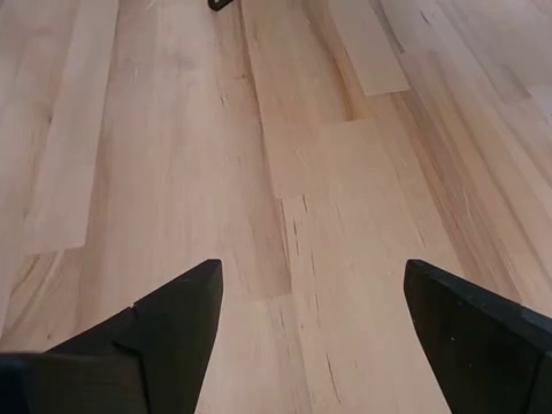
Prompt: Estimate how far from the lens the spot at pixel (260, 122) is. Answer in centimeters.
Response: Roughly 31.6 cm from the viewpoint.

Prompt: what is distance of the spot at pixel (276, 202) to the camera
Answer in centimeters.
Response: Roughly 27.4 cm from the viewpoint.

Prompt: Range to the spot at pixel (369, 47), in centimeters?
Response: Its depth is about 35.9 cm.

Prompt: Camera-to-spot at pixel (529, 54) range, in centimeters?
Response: I'd say 34.2 cm.

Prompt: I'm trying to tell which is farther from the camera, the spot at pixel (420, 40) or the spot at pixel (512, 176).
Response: That's the spot at pixel (420, 40).

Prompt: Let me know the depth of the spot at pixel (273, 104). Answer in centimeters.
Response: I'd estimate 32.7 cm.

